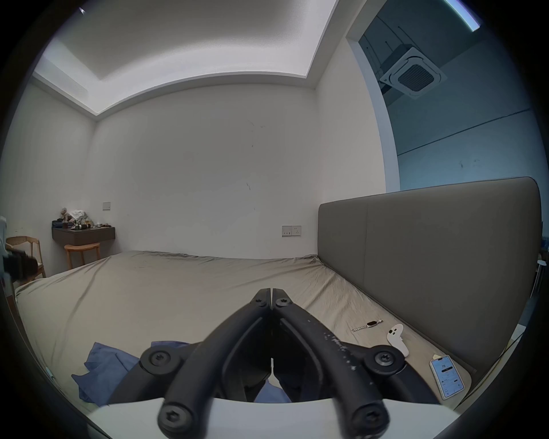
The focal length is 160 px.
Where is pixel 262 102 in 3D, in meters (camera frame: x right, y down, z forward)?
(-0.129, -1.232, 1.412)

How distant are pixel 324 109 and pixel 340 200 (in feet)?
3.216

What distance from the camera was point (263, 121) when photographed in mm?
1419

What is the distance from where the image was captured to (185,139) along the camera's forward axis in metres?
1.346

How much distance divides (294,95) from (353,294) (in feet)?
6.252

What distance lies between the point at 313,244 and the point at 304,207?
35.6 centimetres

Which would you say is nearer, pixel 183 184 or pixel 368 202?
pixel 368 202

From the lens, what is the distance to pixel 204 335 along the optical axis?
42.3 centimetres

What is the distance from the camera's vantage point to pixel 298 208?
146.9 centimetres

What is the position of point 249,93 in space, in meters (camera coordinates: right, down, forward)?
(-0.273, -1.375, 1.395)

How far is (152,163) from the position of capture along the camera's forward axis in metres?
1.314

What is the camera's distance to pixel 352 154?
94.1 centimetres

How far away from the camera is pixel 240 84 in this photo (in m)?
1.381

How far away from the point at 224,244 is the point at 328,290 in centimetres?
98.3

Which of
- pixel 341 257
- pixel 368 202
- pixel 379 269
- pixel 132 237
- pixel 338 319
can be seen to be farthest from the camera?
pixel 132 237

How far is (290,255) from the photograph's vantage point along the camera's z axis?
4.841 feet

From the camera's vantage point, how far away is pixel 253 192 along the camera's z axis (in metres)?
1.429

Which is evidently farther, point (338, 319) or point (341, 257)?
point (341, 257)

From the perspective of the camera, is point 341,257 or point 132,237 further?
point 132,237

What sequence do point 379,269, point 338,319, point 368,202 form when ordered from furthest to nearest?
point 368,202 → point 379,269 → point 338,319

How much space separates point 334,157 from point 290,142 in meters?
0.486

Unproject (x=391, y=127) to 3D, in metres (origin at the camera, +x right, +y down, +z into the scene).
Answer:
(0.648, -0.516, 0.654)

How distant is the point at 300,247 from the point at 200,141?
1.413 metres
